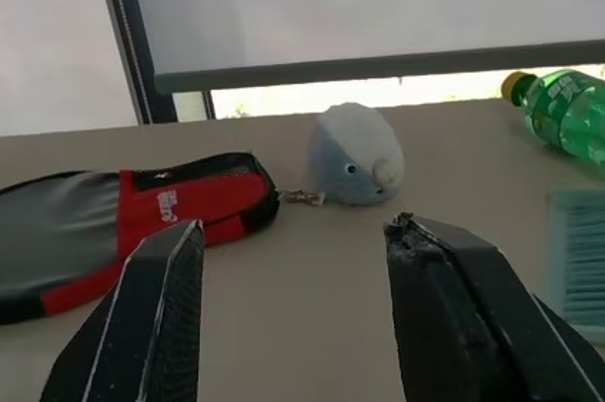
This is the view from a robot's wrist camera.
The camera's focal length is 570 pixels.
[request] Is the small grey toy too wide to fit in a gripper that opens to 4 centimeters?
[reply] yep
[request] From the camera's view, to reach the green bottle, which way must the small grey toy travel horizontally?
[reply] right
